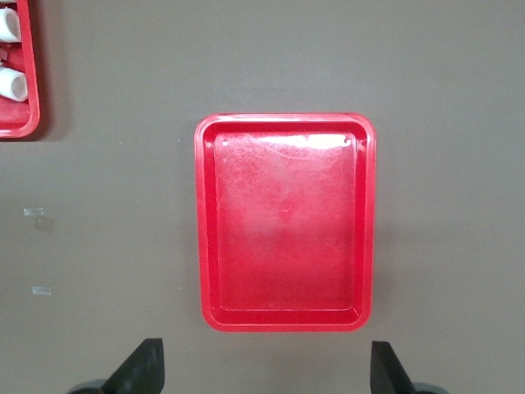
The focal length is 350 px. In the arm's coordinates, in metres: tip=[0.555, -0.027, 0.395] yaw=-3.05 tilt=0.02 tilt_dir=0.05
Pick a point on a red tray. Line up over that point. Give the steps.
Red tray: at (286, 180)
Where the gripper would land: (288, 229)
Gap right in the image: about -0.002 m
Gap up in the image: about 0.077 m
Image right, in the arm's axes = (cos(yaw), sin(yaw)) = (cos(-3.05), sin(-3.05)) = (-0.996, -0.091)
Image up, in the arm's axes = (-sin(yaw), cos(yaw)) = (0.091, -0.996)
Move = gap right * image right + gap up * image up = -0.002 * (-0.996, -0.091) + 0.077 * (0.091, -0.996) = (0.009, -0.077) m
Target = tip + move = (0.555, -0.027) + (0.009, -0.077) = (0.564, -0.104) m
Distance to move = sqrt(0.009^2 + (-0.077)^2) = 0.078 m
Lined up before the move (within 0.02 m)? 0.078 >= 0.02, so no
